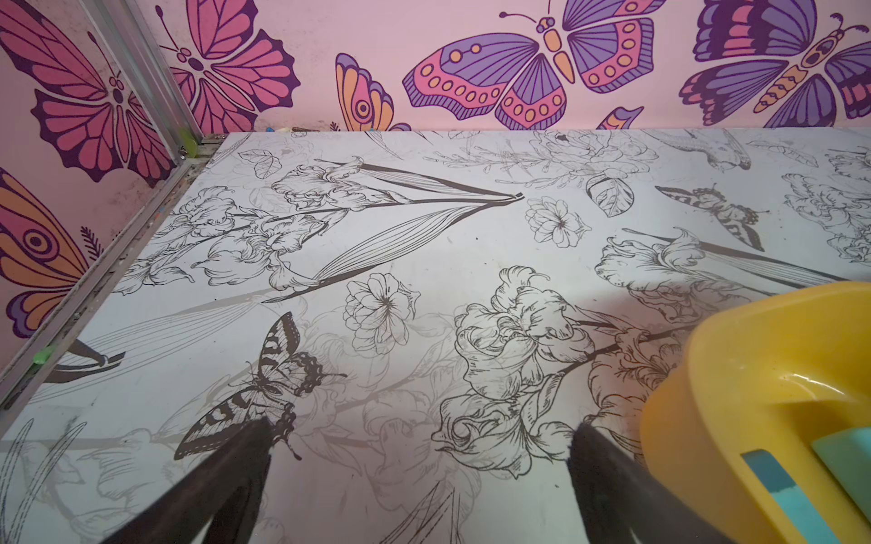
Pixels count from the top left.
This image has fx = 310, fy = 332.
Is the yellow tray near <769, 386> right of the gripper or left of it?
Right.
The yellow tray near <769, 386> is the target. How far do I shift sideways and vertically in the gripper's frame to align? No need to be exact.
Right: 20 cm and down: 5 cm.
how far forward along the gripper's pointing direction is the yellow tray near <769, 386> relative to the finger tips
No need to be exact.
Approximately 7 cm.
